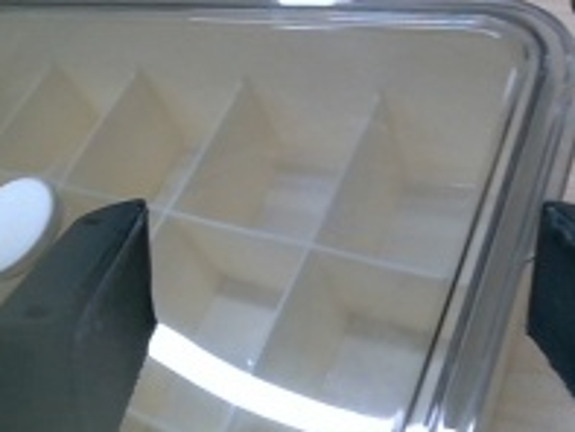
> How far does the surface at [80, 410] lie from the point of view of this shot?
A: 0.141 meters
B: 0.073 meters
B
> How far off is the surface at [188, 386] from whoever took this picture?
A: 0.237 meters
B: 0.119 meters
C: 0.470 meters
A
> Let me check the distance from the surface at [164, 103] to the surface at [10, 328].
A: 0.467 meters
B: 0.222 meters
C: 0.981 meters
B
